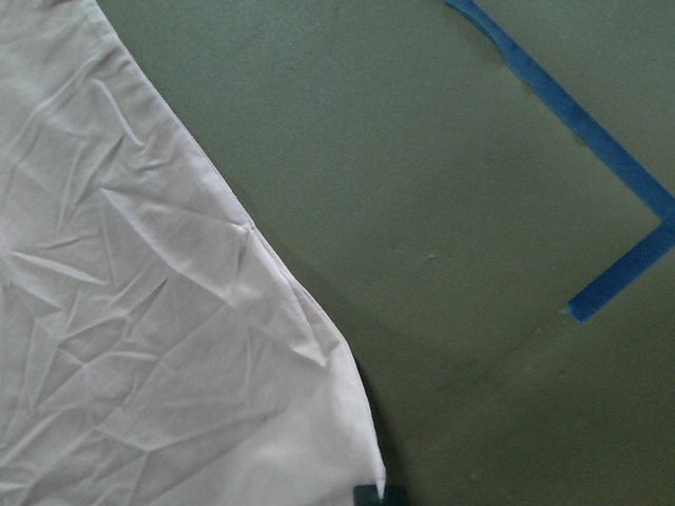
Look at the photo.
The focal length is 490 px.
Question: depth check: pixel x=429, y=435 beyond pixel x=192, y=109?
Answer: no

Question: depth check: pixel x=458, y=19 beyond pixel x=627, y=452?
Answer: yes

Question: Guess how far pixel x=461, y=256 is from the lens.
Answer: Estimated at 211mm.

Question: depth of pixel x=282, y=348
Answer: Somewhere near 214mm.

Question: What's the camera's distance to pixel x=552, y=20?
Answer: 221mm or so.

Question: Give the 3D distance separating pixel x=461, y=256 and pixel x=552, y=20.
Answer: It's about 116mm.

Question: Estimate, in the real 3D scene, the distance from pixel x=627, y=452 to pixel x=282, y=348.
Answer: 145mm

